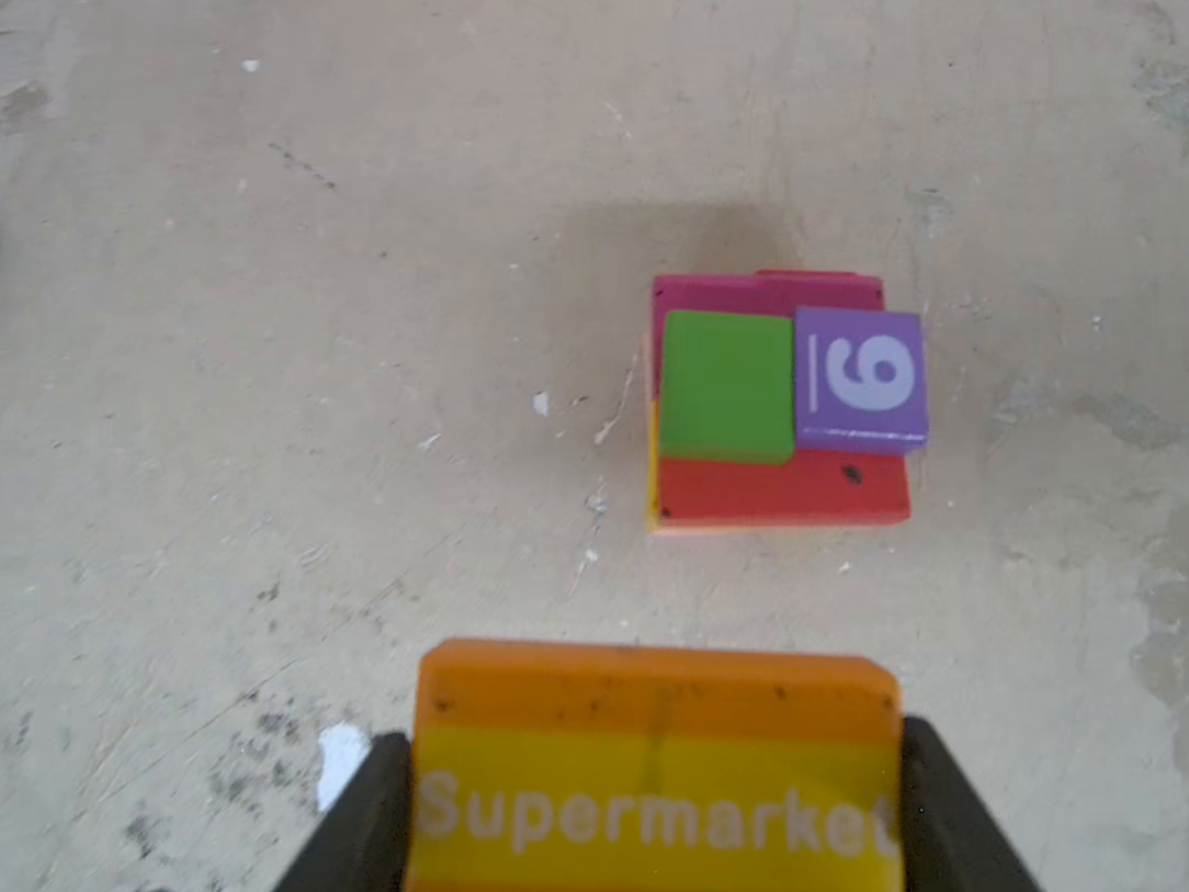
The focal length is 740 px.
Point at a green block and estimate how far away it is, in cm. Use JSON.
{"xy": [724, 352], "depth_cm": 17.1}
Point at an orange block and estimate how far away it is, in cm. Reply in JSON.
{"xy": [644, 791], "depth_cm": 8.3}
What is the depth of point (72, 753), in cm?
21.0
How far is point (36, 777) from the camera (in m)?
0.21
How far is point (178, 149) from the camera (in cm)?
26.5
